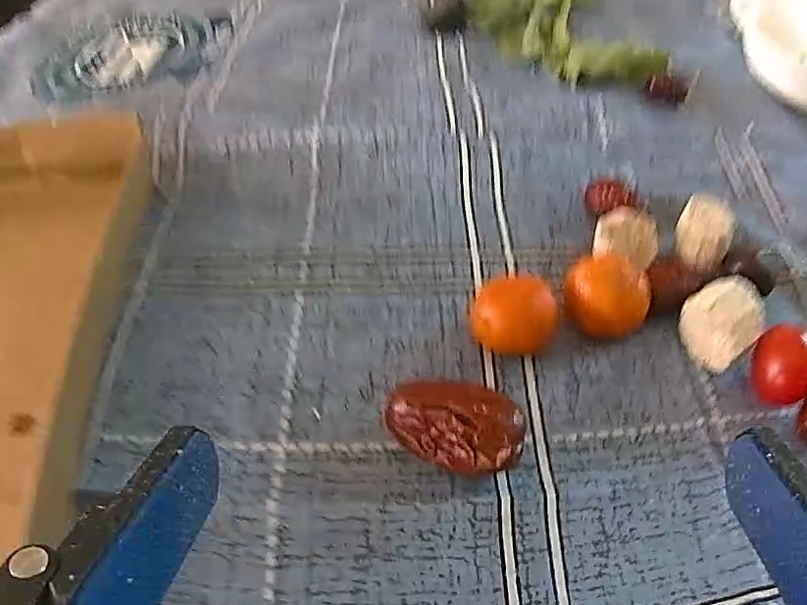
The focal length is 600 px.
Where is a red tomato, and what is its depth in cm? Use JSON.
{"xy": [783, 365], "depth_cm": 20.0}
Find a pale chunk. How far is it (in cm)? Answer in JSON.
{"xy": [720, 323], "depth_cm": 21.0}
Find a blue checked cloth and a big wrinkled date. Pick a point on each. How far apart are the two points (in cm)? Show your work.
Blue checked cloth: pixel (379, 576), depth ≈ 15.7 cm
Big wrinkled date: pixel (455, 426), depth ≈ 17.5 cm
Difference in the image plane ≈ 4.8 cm
Depth difference = 17.5 - 15.7 = 1.8 cm
Straight-line distance = sqrt(difference in the image plane^2 + depth difference^2) = sqrt(4.8^2 + 1.8^2) = 5.1 cm
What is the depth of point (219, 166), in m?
0.274
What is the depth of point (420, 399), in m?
0.181
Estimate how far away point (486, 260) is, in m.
0.255
